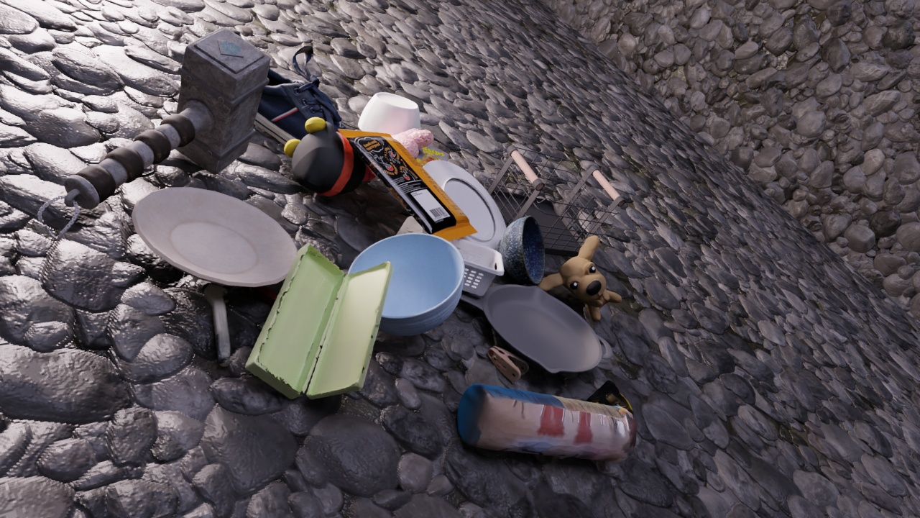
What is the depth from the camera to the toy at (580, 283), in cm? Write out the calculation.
Opposite edges: (540, 288), (597, 235)
True size parallel to the image plane ≈ 13.1 cm
Apparent size = √((597 − 540)² + (288 − 235)²) = 78 px
Focal length ≈ 660 px
Distance from the camera = focal length × true size ÷ apparent size = 660 × 13.1 ÷ 78 = 110.8 cm
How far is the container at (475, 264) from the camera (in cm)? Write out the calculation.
Opposite edges: (477, 242), (477, 297)
True size parallel to the image plane ≈ 8.0 cm
Apparent size = 297 − 242 = 55 px
Distance from the camera = focal length × true size ÷ apparent size = 660 × 8.0 ÷ 55 = 96.0 cm
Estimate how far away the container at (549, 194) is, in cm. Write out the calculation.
Opposite edges: (503, 153), (601, 226)
True size parallel to the image plane ≈ 23.0 cm
Apparent size = √((601 − 503)² + (226 − 153)²) = 122 px
Distance from the camera = focal length × true size ÷ apparent size = 660 × 23.0 ÷ 122 = 124.4 cm
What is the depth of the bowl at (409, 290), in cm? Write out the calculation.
Opposite edges: (348, 270), (464, 270)
True size parallel to the image plane ≈ 14.9 cm
Apparent size = 464 − 348 = 116 px
Distance from the camera = focal length × true size ÷ apparent size = 660 × 14.9 ÷ 116 = 84.8 cm
